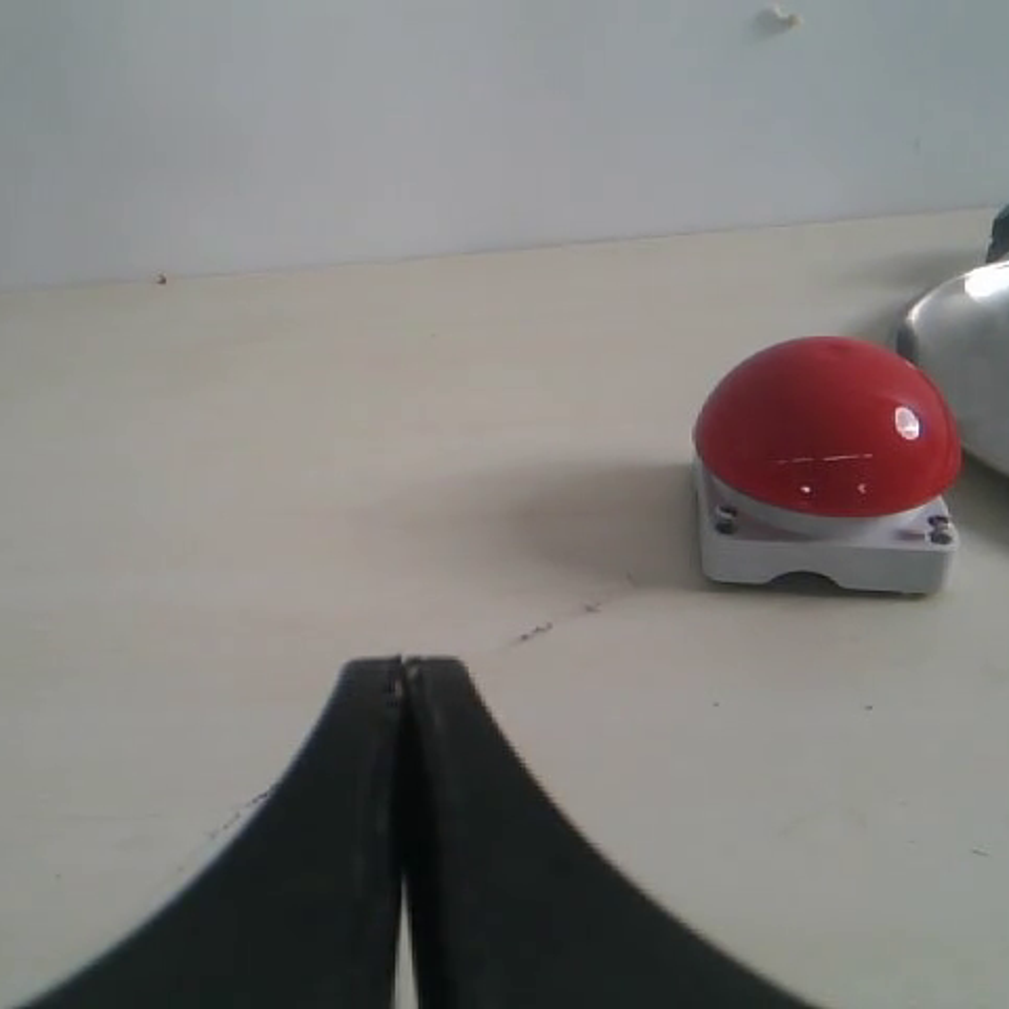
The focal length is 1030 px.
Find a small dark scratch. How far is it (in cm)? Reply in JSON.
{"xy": [562, 621], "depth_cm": 38.6}
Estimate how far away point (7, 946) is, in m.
0.304
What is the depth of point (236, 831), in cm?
32.7
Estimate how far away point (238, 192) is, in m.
0.667
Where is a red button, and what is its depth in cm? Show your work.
Location: (827, 429)
Endpoints: (820, 576), (832, 337)
Span in pixels = sqrt((832 - 820)^2 + (576 - 337)^2) = 239 px
Physical span ≈ 8.6 cm
Depth = focal length * physical span / span in pixels = 1030 * 8.6 / 239 = 37.1 cm
